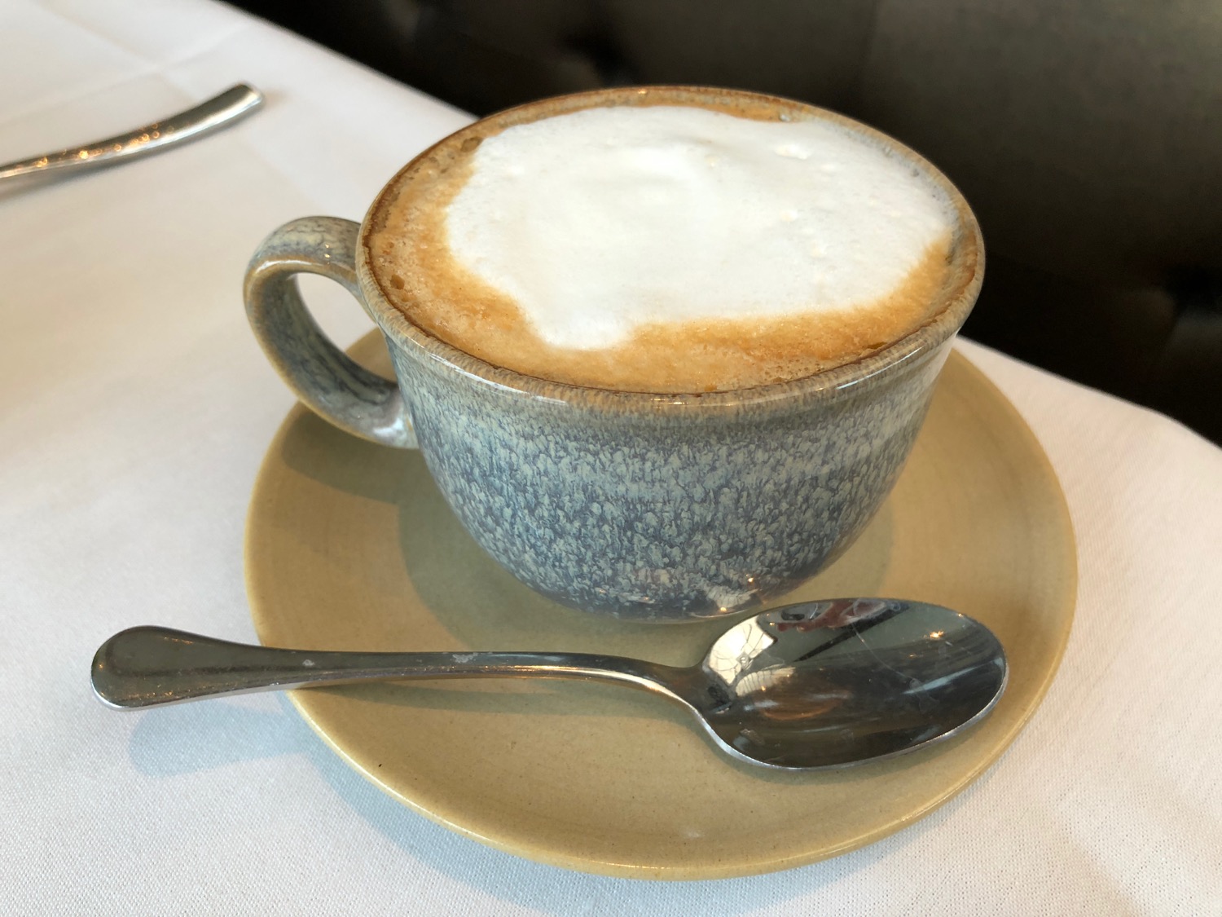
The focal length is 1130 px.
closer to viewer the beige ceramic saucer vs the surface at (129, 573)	The beige ceramic saucer
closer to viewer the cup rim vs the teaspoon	The cup rim
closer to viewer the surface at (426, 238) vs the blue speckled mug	The blue speckled mug
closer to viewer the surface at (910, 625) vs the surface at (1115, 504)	The surface at (910, 625)
